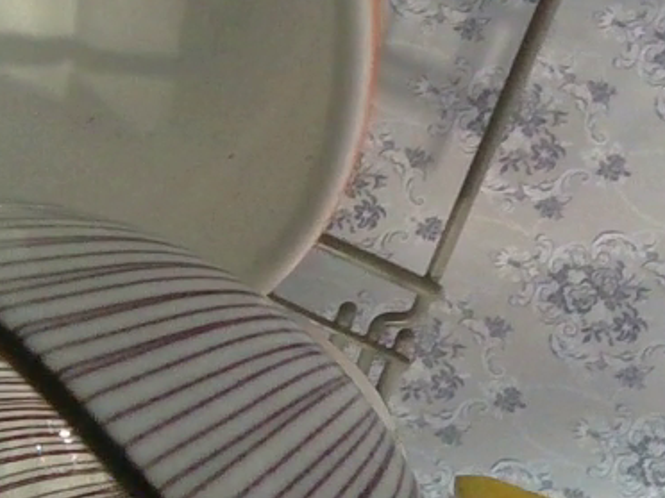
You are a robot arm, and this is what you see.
Prompt: camera to the point at (372,270) distance pls
Response: 12.9 in, roughly.

Prompt: the point at (556,186) further than 5 in from cam
Response: yes

Prompt: More than 8 in between the camera and the point at (478,172)?
Response: yes

Prompt: Say the depth of the point at (451,295).
Response: I'd estimate 12.6 in.

